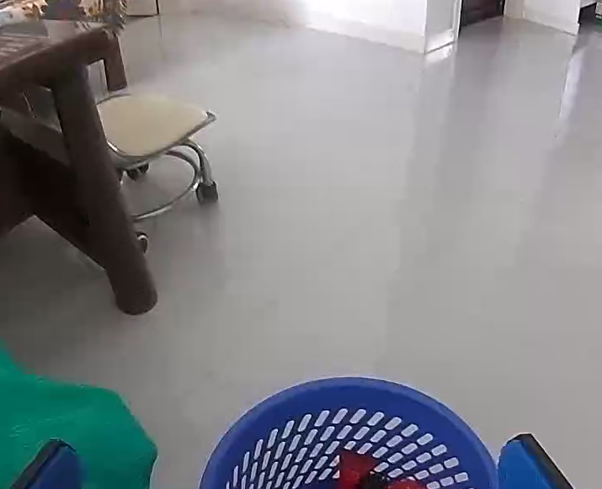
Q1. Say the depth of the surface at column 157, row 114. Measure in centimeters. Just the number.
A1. 101.9

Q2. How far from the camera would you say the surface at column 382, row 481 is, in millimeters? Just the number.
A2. 504

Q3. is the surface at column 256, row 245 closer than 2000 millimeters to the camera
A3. yes

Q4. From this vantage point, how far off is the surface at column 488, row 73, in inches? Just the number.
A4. 75.8

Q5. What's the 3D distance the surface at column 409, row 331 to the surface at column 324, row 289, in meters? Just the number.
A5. 0.172

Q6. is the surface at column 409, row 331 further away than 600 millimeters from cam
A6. yes

